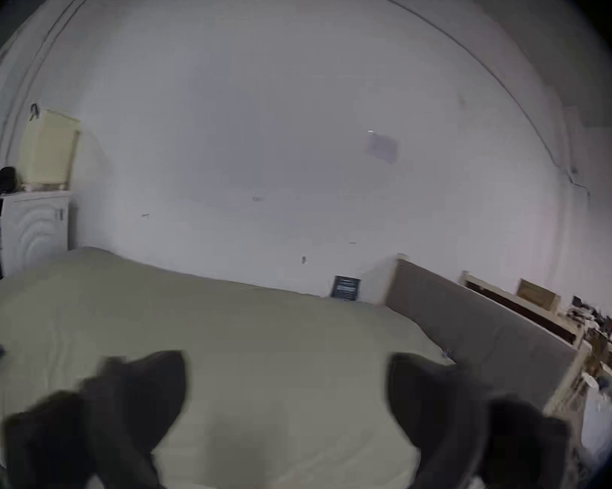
depth of the surface at <382, 310> (meters) = 1.162
line length the surface at <452, 295> to the surface at <355, 215> (meters) = 0.705
the surface at <255, 307> camera depth (meters) = 0.877
sensor-to-surface at <452, 295> distance (meters) = 0.794
the surface at <447, 298> range from camera (meters) = 0.816
farther one between the surface at <191, 236> and the surface at <270, 439> = surface at <191, 236>
distance between the surface at <382, 310> and the surface at <270, 439> (meters) = 1.007
